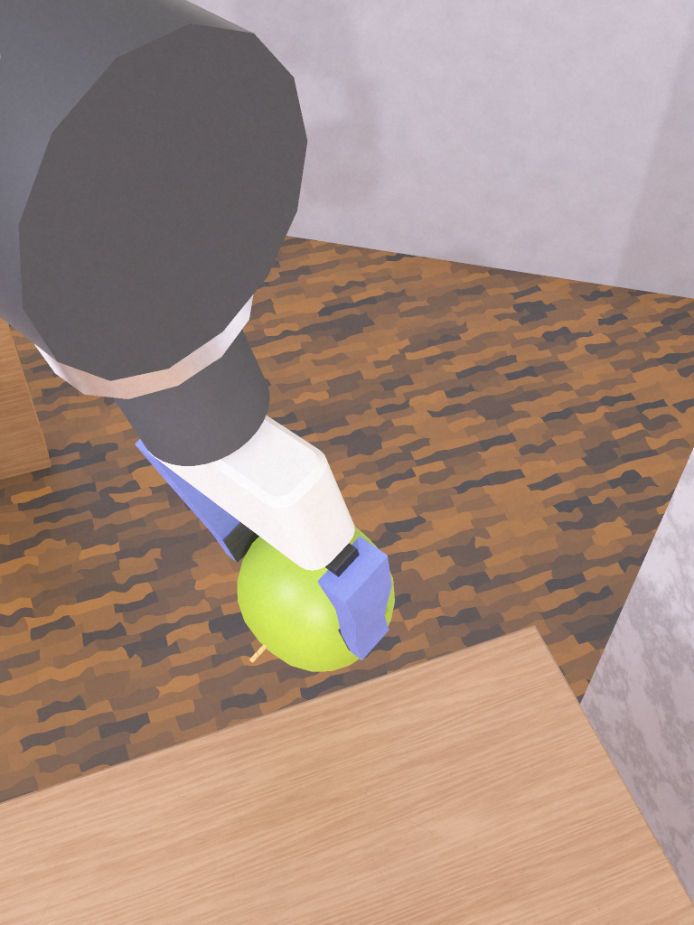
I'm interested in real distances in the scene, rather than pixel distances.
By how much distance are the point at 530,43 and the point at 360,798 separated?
66.76 inches

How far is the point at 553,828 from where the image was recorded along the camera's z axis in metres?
0.529

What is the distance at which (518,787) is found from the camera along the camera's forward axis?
54.3cm

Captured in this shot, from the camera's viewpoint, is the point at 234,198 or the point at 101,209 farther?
the point at 234,198

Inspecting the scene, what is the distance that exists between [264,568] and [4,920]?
221 millimetres

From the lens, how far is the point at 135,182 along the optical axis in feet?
0.772

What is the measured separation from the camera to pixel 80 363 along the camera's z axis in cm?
25.5

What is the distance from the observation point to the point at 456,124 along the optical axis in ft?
6.687

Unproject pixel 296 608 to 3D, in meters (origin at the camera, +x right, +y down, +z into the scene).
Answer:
(-0.023, 0.067, 0.459)

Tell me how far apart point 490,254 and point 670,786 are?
1.396 metres

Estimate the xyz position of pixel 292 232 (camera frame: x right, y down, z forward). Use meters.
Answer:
(-0.129, -0.541, 2.336)

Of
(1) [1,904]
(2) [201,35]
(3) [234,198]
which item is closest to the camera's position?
(2) [201,35]

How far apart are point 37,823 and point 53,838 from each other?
13 millimetres

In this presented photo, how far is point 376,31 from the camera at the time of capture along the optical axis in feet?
6.323

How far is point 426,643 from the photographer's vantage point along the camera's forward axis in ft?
5.404

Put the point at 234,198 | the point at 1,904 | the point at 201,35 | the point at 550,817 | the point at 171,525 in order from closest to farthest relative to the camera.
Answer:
the point at 201,35 < the point at 234,198 < the point at 1,904 < the point at 550,817 < the point at 171,525

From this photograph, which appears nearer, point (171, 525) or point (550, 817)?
point (550, 817)

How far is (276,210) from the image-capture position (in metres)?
0.282

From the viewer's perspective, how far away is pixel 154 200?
0.244 meters

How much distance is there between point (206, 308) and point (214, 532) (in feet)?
0.728

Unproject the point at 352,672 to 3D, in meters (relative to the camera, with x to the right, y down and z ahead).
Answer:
(0.010, 0.341, 1.610)

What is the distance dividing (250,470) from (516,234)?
77.36 inches
